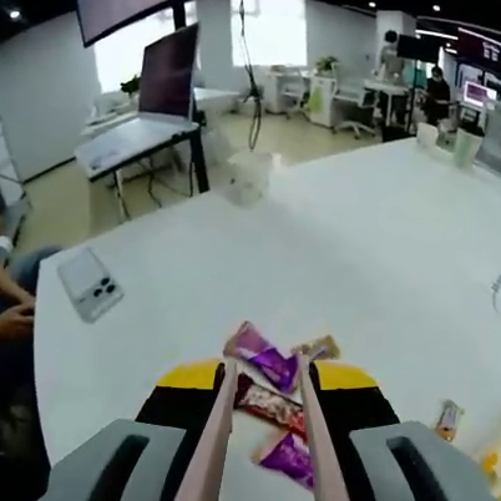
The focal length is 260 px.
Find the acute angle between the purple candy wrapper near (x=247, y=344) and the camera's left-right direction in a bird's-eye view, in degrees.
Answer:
about 46 degrees
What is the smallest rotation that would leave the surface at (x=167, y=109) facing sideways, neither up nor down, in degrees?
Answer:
about 14 degrees
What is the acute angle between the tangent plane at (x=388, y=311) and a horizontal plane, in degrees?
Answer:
about 0 degrees
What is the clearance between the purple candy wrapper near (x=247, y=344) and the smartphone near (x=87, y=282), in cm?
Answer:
about 15.2 cm
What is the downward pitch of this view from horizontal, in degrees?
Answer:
about 41 degrees
